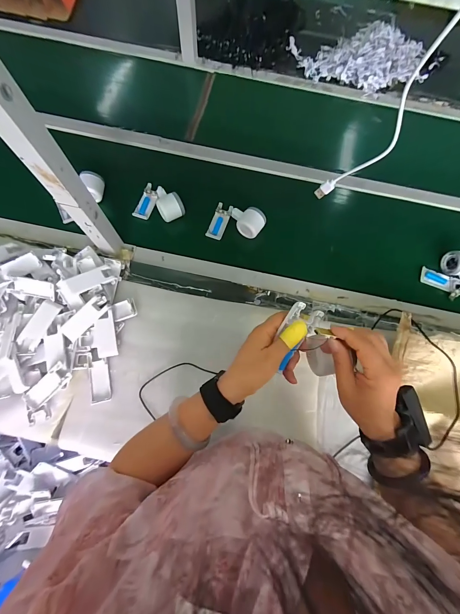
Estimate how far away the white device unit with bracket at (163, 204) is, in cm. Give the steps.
Opposite edges: (139, 199), (184, 214)
Real size ≈ 11.8 cm
Size in the image = √((184 - 139)² + (214 - 199)²) = 47 px
Focal length ≈ 270 px
Distance from the camera = focal length · real size / size in the image = 270 · 11.8 / 47 = 67.8 cm
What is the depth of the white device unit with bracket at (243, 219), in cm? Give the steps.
Opposite edges: (211, 219), (264, 226)
Real size ≈ 13.3 cm
Size in the image = √((264 - 211)² + (226 - 219)²) = 53 px
Distance from the camera = focal length · real size / size in the image = 270 · 13.3 / 53 = 67.8 cm
